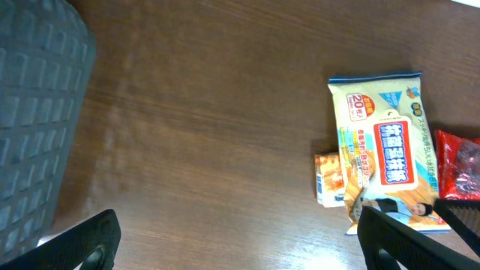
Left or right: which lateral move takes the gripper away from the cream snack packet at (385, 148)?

Left

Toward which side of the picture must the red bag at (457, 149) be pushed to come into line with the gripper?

Left

